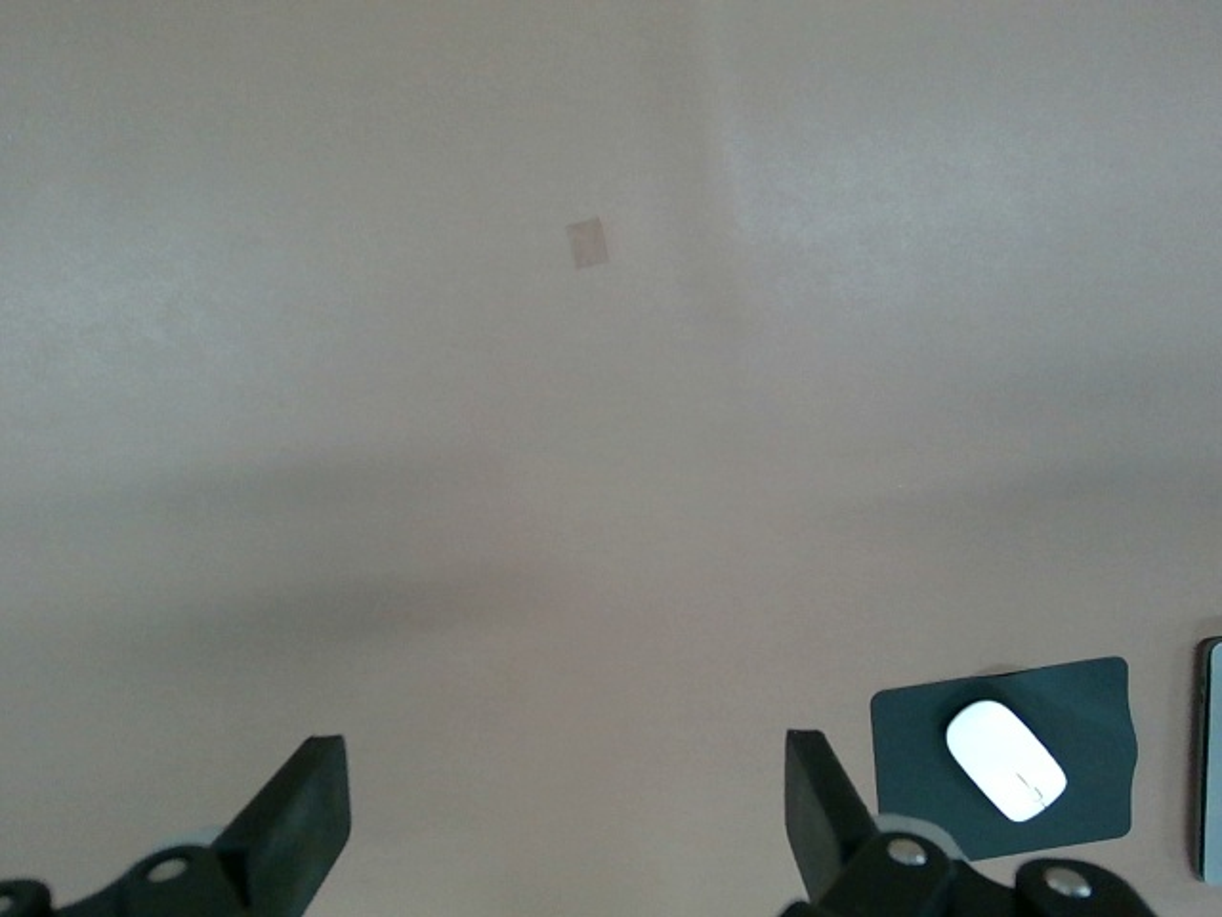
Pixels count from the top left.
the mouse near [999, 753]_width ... 6 cm
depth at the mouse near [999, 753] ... 56 cm
